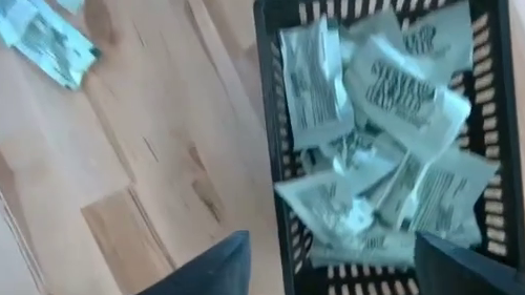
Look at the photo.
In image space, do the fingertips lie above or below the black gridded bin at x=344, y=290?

above

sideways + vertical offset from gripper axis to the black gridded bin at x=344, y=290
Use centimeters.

right: 1.0; down: 5.8

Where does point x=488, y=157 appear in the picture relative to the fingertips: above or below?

above

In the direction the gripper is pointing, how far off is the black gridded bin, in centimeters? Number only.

5.1

